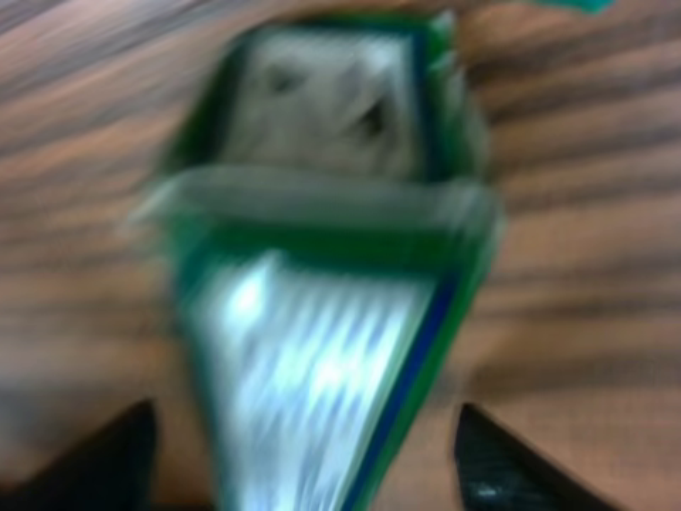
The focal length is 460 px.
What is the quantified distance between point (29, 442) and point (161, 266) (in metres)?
0.141

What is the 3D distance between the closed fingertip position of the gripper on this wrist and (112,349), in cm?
5.5

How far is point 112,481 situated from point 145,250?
0.133ft

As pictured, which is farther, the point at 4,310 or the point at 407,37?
the point at 4,310

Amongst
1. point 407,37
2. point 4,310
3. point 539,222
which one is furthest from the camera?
point 4,310

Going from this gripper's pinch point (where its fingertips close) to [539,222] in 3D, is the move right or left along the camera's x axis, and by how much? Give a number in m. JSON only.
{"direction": "right", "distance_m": 0.036}

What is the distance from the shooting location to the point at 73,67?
63mm

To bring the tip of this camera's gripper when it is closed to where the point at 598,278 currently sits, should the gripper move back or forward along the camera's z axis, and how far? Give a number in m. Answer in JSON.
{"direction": "back", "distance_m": 0.021}

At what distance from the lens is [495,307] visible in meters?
0.081

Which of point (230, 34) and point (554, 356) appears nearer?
point (230, 34)

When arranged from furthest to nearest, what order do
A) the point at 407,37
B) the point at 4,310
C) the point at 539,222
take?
the point at 4,310 → the point at 539,222 → the point at 407,37

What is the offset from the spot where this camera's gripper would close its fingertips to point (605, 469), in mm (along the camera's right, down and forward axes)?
(68, 14, 14)

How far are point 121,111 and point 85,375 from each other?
0.090 meters

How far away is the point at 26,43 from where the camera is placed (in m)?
0.062

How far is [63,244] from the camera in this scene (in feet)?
0.294

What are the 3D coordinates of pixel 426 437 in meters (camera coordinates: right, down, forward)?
(0.021, 0.044, 0.114)

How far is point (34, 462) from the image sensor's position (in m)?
0.187

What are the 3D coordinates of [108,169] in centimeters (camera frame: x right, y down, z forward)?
(-3.9, -1.5, 7.5)

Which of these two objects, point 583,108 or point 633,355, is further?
point 633,355

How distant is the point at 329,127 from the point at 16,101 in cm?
5.8

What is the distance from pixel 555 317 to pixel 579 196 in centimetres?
2.4

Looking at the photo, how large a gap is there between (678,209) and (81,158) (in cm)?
8.9

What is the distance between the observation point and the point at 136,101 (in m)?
0.066

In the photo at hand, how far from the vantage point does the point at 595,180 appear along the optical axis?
0.063 metres

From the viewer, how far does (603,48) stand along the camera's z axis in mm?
53

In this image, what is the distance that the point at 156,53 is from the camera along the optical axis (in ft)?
0.197

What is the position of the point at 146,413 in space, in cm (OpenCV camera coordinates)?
(-3.7, 3.0, 8.5)
